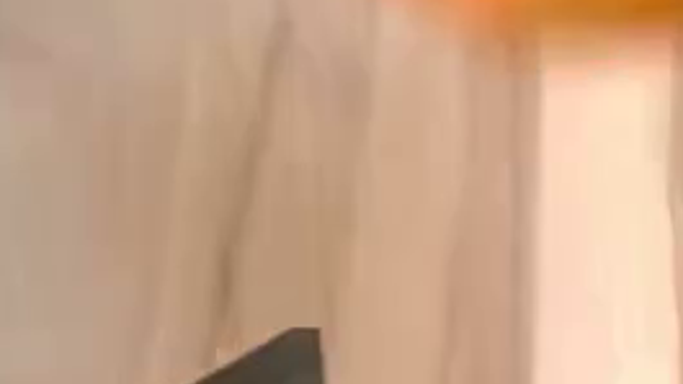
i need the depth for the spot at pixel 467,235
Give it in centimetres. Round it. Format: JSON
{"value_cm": 20}
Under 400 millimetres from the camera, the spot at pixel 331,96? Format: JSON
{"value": true}
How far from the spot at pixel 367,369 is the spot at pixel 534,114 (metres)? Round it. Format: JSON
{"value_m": 0.08}
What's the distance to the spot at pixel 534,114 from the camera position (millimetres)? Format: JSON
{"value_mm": 217}
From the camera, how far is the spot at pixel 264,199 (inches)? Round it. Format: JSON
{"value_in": 8}
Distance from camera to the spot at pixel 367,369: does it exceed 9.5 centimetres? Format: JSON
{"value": true}
